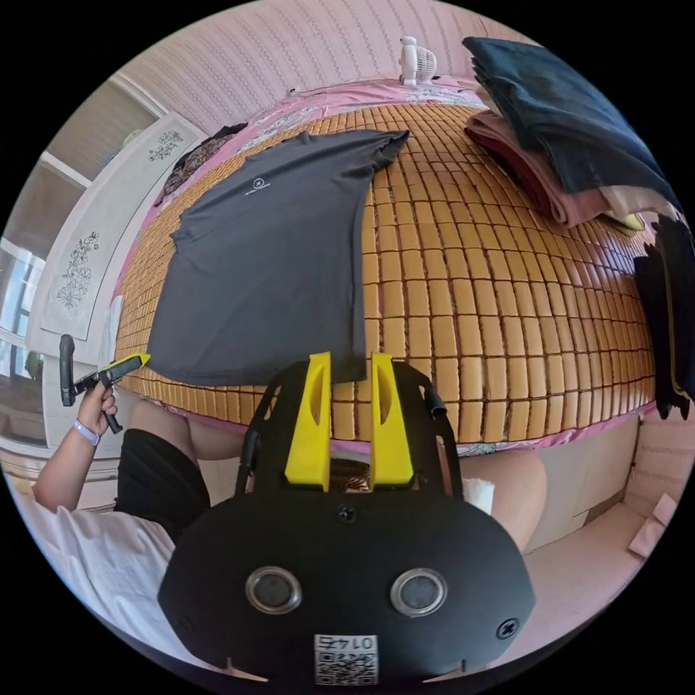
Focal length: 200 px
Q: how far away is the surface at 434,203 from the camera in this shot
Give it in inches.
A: 7.6 inches
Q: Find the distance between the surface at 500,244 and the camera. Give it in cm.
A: 16.3 centimetres
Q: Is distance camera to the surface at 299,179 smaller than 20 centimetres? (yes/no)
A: no
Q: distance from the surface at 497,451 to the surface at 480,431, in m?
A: 0.053 metres
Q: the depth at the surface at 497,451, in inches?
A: 6.3 inches
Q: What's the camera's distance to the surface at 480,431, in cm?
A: 14.6 centimetres
